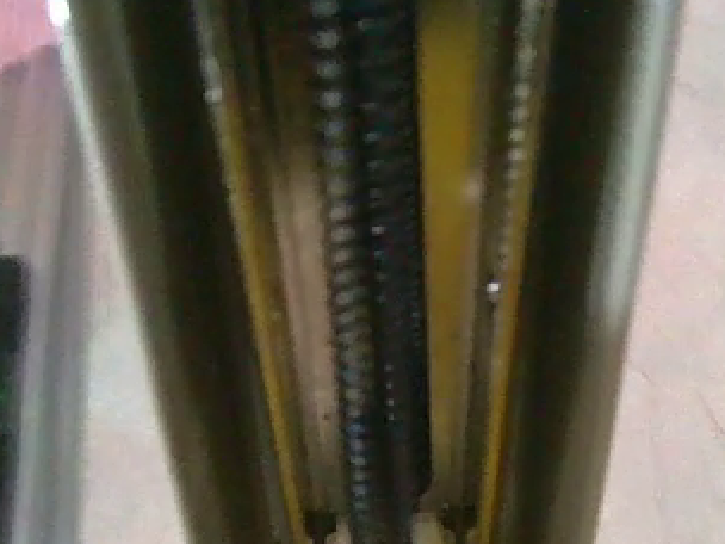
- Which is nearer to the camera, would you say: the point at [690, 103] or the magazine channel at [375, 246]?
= magazine channel at [375, 246]
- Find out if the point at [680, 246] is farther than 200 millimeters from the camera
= yep
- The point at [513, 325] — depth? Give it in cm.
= 6.1
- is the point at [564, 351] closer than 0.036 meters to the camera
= nope
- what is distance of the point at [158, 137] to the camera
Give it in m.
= 0.050
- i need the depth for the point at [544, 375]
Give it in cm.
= 6.0
